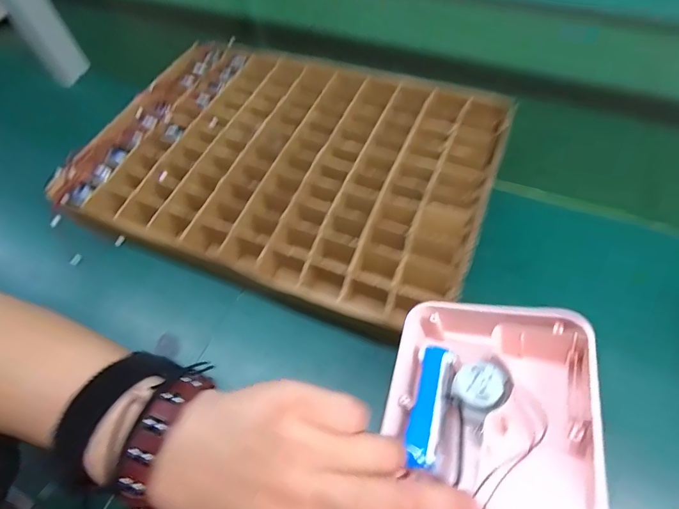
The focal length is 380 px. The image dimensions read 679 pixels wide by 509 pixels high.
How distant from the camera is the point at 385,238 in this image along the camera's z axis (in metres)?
0.357

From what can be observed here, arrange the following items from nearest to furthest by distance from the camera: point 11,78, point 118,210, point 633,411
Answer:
point 633,411 → point 118,210 → point 11,78

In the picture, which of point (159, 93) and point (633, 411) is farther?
point (159, 93)

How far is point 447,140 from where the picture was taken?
1.299 ft

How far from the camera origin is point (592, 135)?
18.41 inches

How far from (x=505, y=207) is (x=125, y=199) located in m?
0.387

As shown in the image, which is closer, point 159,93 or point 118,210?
point 118,210

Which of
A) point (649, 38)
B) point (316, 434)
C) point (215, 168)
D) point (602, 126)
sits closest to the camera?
point (316, 434)

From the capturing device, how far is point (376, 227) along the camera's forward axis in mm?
359

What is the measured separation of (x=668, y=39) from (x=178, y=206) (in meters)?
0.940

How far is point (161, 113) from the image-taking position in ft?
1.457

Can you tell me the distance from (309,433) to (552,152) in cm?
48.1

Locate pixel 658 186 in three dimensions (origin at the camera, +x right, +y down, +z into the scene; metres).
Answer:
(0.354, -0.075, 0.425)

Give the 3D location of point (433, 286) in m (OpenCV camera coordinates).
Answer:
(0.081, 0.028, 0.329)

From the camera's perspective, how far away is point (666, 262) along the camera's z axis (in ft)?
1.117

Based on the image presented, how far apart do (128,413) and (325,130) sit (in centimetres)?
34.8

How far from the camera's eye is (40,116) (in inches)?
40.06

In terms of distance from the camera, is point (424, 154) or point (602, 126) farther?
point (602, 126)

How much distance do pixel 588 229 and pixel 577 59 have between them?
63.1cm

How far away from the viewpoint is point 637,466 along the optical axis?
11.95 inches

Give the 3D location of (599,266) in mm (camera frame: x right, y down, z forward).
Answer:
(250, 11, 368)

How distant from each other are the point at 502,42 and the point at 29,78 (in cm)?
107.4

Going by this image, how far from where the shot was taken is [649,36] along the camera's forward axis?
74.7 cm
